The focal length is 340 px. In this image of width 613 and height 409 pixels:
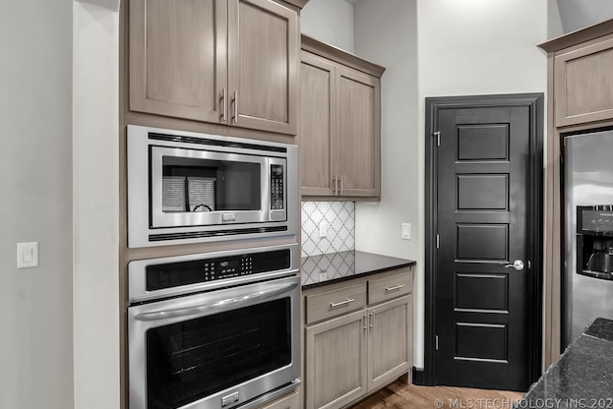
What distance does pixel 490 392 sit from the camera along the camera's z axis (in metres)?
2.54

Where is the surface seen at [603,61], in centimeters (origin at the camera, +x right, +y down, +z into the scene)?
(169, -81, 194)

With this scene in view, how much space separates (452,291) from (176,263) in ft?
6.81

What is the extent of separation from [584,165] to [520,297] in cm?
107

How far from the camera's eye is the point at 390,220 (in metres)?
2.89

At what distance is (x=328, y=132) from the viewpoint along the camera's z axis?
2514mm

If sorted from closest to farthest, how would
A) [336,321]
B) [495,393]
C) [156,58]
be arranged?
[156,58], [336,321], [495,393]

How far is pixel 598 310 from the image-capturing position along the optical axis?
6.24 feet

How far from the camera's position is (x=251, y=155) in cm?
171

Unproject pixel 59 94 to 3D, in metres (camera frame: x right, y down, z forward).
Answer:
(-1.14, -0.51, 1.60)

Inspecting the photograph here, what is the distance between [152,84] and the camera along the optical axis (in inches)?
56.5

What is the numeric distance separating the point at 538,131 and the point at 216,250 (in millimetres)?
2370

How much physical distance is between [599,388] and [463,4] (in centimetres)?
277

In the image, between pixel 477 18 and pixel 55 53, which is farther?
pixel 477 18

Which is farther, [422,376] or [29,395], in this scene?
[422,376]

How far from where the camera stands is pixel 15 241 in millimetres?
1506

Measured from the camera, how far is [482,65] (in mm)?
2605

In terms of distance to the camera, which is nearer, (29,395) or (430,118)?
(29,395)

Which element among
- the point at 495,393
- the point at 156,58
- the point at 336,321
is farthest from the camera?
the point at 495,393

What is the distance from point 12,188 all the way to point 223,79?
1.03 metres

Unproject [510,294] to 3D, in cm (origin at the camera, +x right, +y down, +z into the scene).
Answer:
(151, 67, 254)

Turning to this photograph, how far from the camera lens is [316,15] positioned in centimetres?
288

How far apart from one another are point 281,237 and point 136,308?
763 mm
